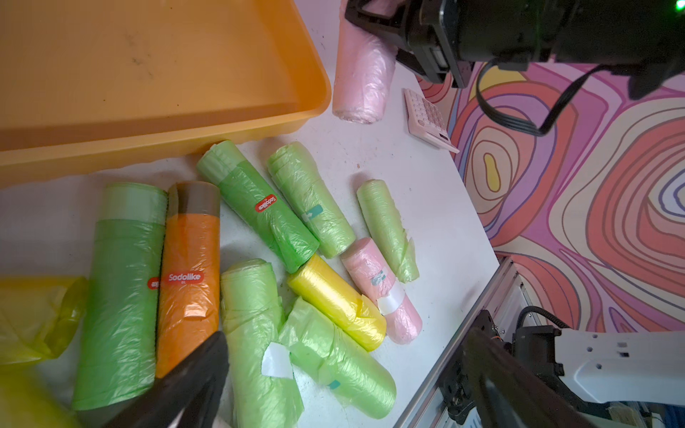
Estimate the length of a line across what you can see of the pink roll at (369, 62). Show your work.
Physical size ~ 5.1 cm
Endpoints: (337, 60), (394, 65)
Apparent size = sqrt((394 - 337)**2 + (65 - 60)**2) = 57 px
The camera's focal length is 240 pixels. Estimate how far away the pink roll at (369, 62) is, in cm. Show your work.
Depth = focal length * physical size / apparent size = 240 * 5.1 / 57 = 21.5 cm
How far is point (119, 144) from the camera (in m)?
0.167
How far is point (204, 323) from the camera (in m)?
0.194
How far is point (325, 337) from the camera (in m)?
0.241
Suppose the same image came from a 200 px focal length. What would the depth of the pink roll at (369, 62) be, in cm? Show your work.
Depth = focal length * physical size / apparent size = 200 * 5.1 / 57 = 17.9 cm
